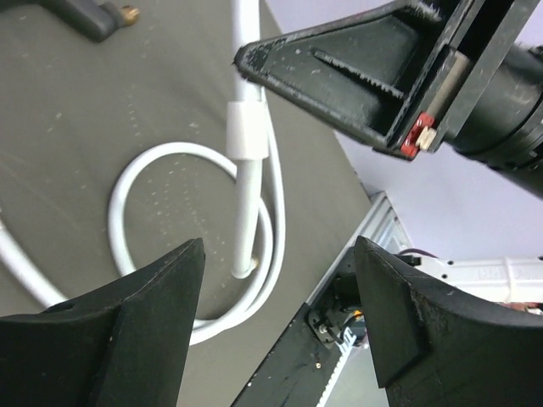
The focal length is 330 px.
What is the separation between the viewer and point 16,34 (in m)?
0.330

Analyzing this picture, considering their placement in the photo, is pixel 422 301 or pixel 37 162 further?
pixel 37 162

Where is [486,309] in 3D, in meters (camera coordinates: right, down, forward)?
(0.047, 0.024, 0.073)

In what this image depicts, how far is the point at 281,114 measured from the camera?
59.7 centimetres

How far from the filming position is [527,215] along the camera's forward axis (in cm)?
65.4

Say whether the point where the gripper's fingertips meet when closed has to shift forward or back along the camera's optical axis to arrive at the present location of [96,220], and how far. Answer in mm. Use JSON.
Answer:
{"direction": "forward", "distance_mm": 189}

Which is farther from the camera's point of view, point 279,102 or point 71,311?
point 279,102

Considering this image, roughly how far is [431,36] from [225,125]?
377 mm

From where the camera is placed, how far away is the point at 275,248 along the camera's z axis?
0.493 meters

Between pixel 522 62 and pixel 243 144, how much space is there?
142 millimetres

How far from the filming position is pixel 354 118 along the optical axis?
157 millimetres

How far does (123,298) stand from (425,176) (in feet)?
2.451

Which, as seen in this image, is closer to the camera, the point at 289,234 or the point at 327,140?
the point at 289,234

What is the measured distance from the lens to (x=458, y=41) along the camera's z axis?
14.5 centimetres

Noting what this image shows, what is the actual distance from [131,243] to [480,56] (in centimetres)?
34.2

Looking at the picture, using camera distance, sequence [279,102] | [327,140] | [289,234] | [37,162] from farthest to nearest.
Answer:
[327,140] > [279,102] > [289,234] > [37,162]

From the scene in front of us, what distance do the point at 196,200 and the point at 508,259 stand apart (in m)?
0.414

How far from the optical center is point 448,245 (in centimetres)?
78.4

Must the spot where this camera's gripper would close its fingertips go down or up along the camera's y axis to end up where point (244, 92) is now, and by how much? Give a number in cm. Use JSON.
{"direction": "up", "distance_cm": 7.3}

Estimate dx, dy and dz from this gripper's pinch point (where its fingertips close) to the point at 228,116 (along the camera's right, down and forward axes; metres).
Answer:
(-0.024, -0.062, 0.014)

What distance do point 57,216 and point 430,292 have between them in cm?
33.9

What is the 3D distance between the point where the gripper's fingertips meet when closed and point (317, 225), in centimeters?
44.5

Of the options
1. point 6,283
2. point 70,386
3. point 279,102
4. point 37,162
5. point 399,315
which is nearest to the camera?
point 70,386

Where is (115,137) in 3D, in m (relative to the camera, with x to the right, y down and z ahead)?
(-0.182, -0.075, 0.374)

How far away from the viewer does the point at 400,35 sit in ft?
0.500

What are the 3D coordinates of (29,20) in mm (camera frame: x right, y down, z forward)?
(-256, -190, 341)

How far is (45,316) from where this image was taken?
0.217 ft
